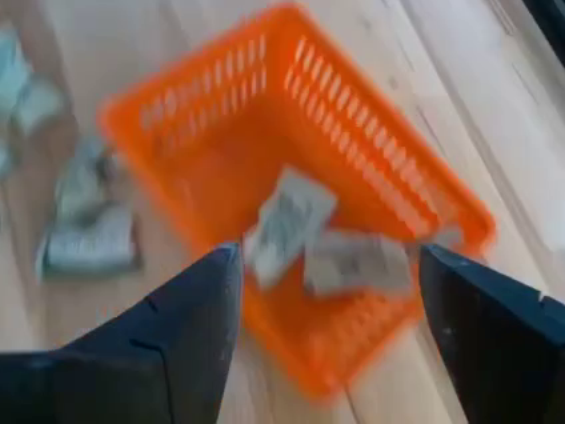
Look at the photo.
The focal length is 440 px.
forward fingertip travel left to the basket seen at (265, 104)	6.3 in
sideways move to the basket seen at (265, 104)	Left by 1.1 in
